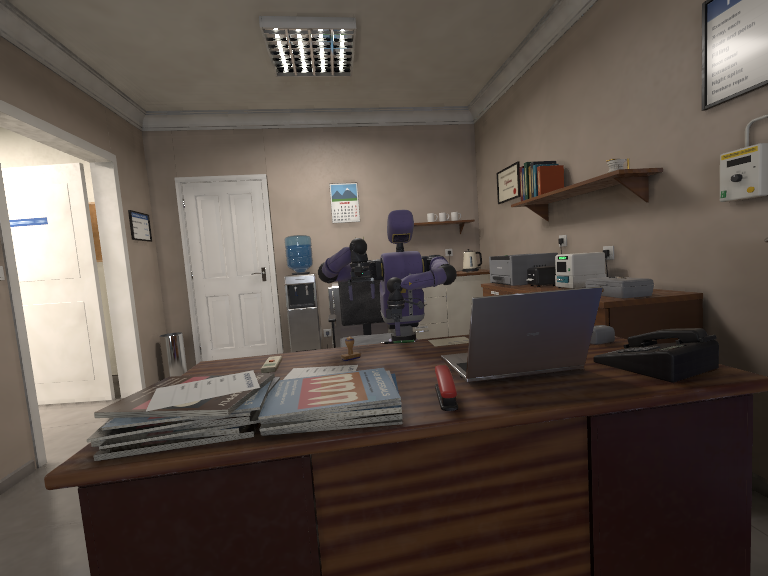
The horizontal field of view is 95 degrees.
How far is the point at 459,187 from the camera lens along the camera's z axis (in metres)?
4.059

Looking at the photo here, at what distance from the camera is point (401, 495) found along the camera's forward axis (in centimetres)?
74.4

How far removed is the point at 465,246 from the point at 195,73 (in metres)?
3.041

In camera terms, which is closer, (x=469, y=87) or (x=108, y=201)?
(x=108, y=201)

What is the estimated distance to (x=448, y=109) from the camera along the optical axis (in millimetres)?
3876

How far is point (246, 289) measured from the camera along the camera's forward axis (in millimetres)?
3785

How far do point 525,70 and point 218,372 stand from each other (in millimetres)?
3203

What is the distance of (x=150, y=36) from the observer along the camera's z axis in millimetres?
2388

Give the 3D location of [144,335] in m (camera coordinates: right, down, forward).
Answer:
(-2.247, 0.446, 3.327)

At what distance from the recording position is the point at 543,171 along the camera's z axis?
2492mm

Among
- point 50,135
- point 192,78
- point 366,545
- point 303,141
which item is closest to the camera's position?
point 366,545

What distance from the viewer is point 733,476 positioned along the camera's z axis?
2.771ft

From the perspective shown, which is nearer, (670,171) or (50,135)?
(670,171)

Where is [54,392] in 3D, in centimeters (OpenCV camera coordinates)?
(-290.7, 92.2, 312.8)

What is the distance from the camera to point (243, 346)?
3.823 metres

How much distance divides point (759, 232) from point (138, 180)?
4454 millimetres

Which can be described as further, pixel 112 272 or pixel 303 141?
pixel 303 141

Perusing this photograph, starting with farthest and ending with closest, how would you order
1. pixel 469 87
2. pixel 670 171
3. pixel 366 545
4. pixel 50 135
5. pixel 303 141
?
1. pixel 303 141
2. pixel 469 87
3. pixel 50 135
4. pixel 670 171
5. pixel 366 545

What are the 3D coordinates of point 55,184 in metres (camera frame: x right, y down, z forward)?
(-2.756, -0.868, 2.974)

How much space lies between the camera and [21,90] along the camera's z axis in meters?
2.186

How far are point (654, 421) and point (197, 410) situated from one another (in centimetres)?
97.8

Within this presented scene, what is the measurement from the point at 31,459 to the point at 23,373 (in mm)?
502

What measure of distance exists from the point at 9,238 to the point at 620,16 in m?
3.657
